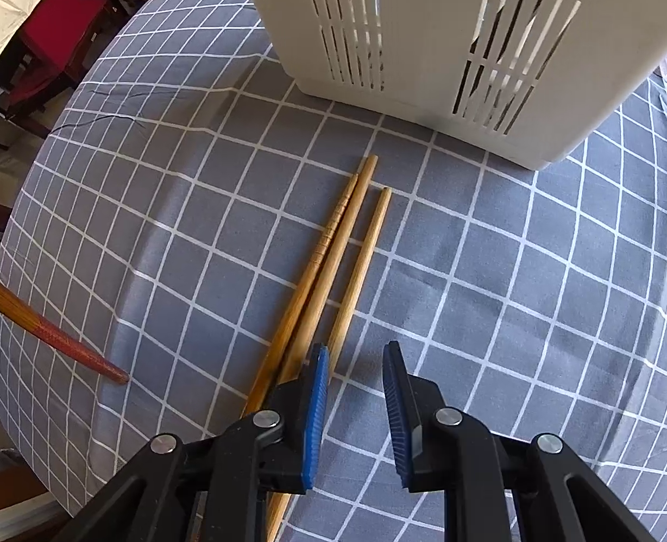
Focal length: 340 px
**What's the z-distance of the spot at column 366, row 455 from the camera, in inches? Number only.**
5.0

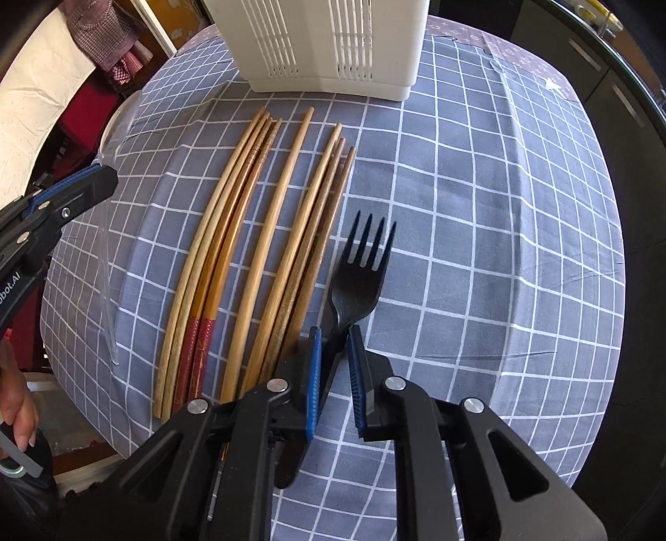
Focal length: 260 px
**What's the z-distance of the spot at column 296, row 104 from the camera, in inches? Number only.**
6.4

